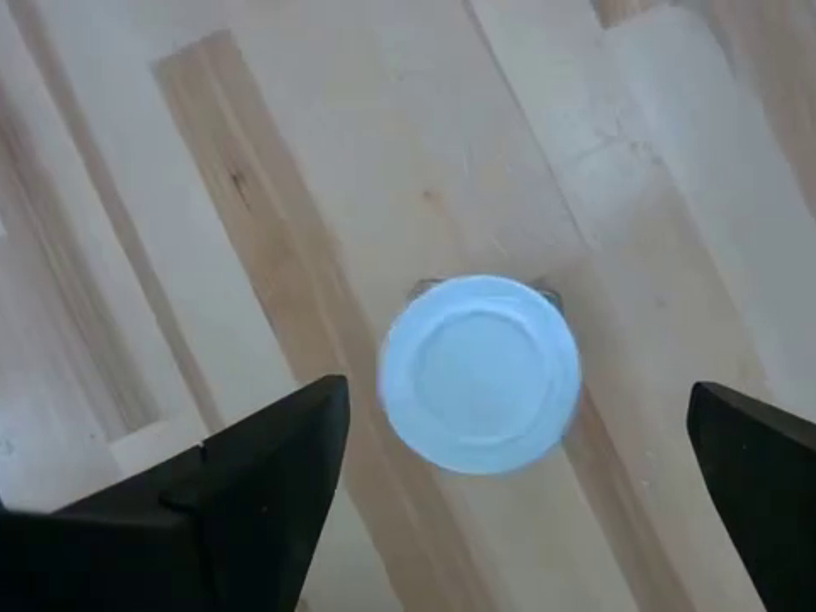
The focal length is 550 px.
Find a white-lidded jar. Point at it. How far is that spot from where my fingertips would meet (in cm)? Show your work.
Where the fingertips would meet: pixel (525, 403), depth ~ 10.9 cm
White-lidded jar: pixel (480, 374), depth ~ 11.5 cm
Forward = object depth - fingertip depth = 11.5 - 10.9 = 0.6 cm
Right of the fingertips ~ -0.9 cm
Down from the fingertips ~ -0.5 cm
Straight-line distance = sqrt(forward**2 + right**2 + down**2) = sqrt(0.6**2 + (-0.9)**2 + (-0.5)**2) = 1.2 cm
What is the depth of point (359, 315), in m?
0.230
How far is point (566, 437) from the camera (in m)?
0.228
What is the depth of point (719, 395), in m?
0.098
